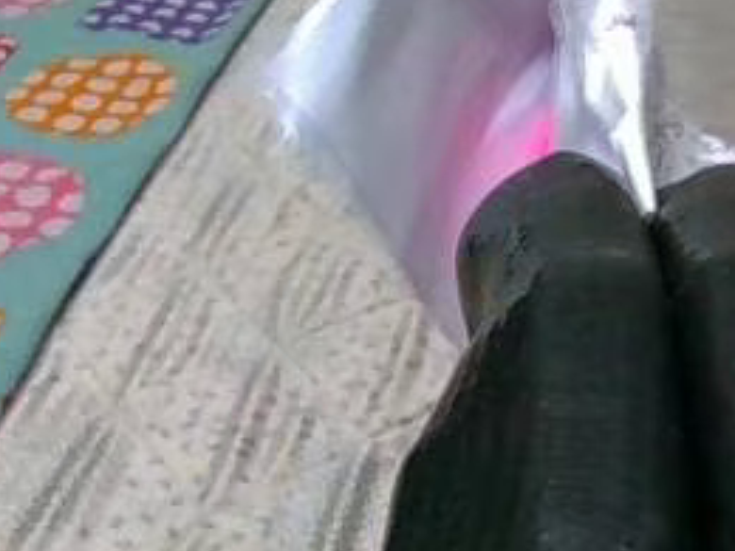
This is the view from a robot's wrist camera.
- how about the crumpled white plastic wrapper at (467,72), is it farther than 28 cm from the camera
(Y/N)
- N
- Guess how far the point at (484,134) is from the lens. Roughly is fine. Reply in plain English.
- 13 cm, roughly.
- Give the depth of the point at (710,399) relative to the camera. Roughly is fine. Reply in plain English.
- 7 cm from the camera.
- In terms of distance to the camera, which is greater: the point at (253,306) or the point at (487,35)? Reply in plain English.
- The point at (253,306), I'd say.
